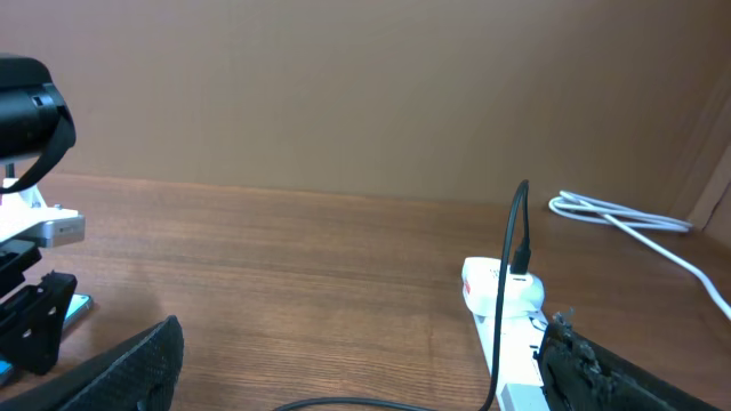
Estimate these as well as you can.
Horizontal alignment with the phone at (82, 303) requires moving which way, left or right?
Left

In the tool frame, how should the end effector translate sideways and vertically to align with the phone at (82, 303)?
Left 268 mm / down 160 mm

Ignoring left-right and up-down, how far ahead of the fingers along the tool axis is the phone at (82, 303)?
206 mm

